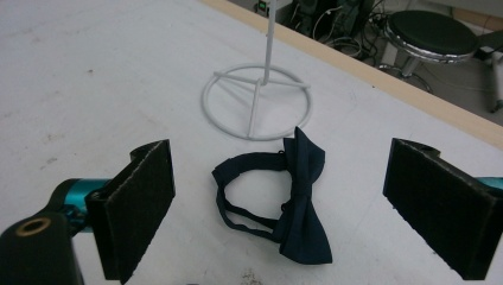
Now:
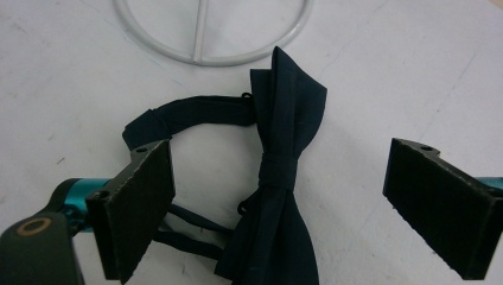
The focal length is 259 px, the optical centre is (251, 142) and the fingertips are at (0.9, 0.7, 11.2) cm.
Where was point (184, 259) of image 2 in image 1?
[246, 245]
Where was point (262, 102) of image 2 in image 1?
[290, 154]
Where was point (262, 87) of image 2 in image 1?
[290, 146]
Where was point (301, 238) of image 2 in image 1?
[318, 224]
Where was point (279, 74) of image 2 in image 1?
[299, 139]
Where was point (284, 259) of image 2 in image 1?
[309, 235]
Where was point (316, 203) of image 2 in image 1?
[325, 214]
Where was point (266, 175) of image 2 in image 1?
[295, 189]
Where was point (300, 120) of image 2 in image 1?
[311, 165]
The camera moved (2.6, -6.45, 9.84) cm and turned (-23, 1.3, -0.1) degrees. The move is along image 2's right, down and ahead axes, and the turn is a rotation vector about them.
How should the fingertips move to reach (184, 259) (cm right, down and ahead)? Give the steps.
Match in image 1: (246, 245)
Lens distortion: small
Corrected for the turn = (246, 245) rotated by (23, -1.3, 0.1) degrees = (241, 136)
Parallax in y = 136 - 259 = -123 px
Pixels from centre = 136 - 142 = -6 px
Depth = (focal length * move down - pixels from centre * move ahead) / parallax = (259 * (-6.45) - (-6) * 9.84) / (-123) = (-1670.55 - (-59.04)) / (-123) = -1611.51 / (-123) = 13.1 cm
Right of the camera = (x - centre x) * depth / focal length = (184 - 251) * 13.1 / 259 = -3.4 cm
Down from the camera = (y - centre y) * depth / focal length = (259 - 142) * 13.1 / 259 = 5.9 cm
From the fingertips = (right, down, depth) - fingertips = (-3.4, 5.9, 13.1) - (0.9, 0.7, 11.2) = (-4.3, 5.2, 1.9) cm
Is that point where the fingertips would close? no
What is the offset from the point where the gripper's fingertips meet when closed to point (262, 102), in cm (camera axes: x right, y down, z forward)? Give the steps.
Match in image 1: (290, 154)
Lens distortion: small
Corrected for the turn = (290, 154) rotated by (23, -1.3, 0.1) degrees = (286, 46)
Parallax in y = 46 - 102 = -56 px
Pixels from centre = 46 - 142 = -96 px
Depth = (focal length * move down - pixels from centre * move ahead) / parallax = (259 * (-6.45) - (-96) * 9.84) / (-56) = (-1670.55 - (-944.64)) / (-56) = -725.91 / (-56) = 13.0 cm
Right of the camera = (x - centre x) * depth / focal length = (262 - 251) * 13.0 / 259 = 0.6 cm
Down from the camera = (y - centre y) * depth / focal length = (102 - 142) * 13.0 / 259 = -2.0 cm
From the fingertips = (right, down, depth) - fingertips = (0.6, -2.0, 13.0) - (0.9, 0.7, 11.2) = (-0.3, -2.7, 1.8) cm
Is that point where the fingertips would close? no
